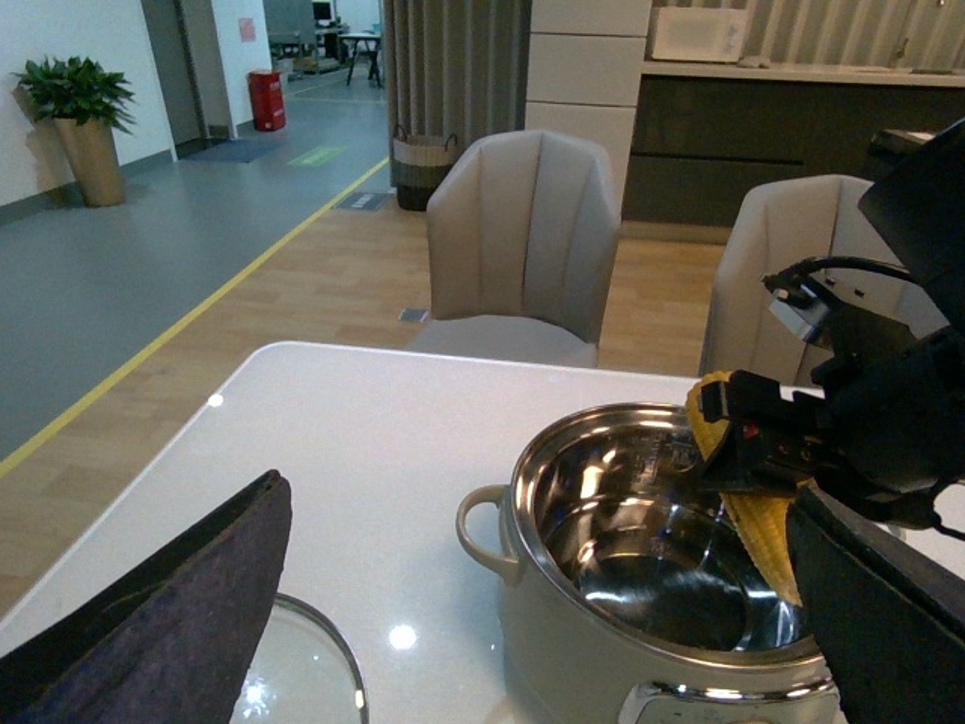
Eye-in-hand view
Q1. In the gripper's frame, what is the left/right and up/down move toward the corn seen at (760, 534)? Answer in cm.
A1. Shift 12.8 cm to the right and 14.7 cm down.

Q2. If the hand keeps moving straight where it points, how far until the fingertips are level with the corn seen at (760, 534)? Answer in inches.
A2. Around 5.4 in forward.

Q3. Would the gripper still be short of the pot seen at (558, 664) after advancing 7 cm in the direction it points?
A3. Yes

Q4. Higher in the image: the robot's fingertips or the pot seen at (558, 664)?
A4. The robot's fingertips are higher in the image.

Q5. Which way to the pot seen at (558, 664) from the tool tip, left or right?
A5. Looks like right.

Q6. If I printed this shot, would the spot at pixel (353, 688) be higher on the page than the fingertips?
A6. No.

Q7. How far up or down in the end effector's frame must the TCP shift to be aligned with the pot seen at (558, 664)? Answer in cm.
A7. The TCP, moving up or down in the gripper's own frame to center on the pot seen at (558, 664), needs to go 26.7 cm down.

